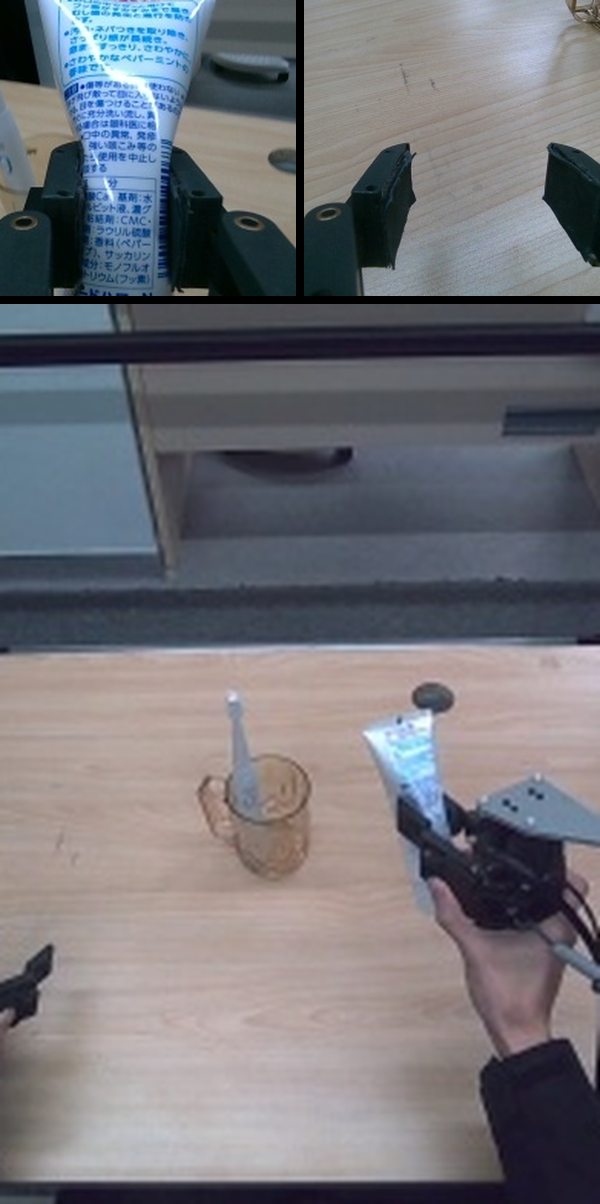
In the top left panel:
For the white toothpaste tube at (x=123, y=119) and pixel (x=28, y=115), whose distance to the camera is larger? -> Pixel (x=28, y=115) is further away.
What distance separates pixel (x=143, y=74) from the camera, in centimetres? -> Around 9 cm.
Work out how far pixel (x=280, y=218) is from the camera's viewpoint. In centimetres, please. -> The depth is 34 cm.
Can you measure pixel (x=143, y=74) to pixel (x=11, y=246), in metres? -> Straight line: 0.06 m.
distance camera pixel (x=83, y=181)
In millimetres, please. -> Somewhere near 86 mm.
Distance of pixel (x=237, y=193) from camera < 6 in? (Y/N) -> N.
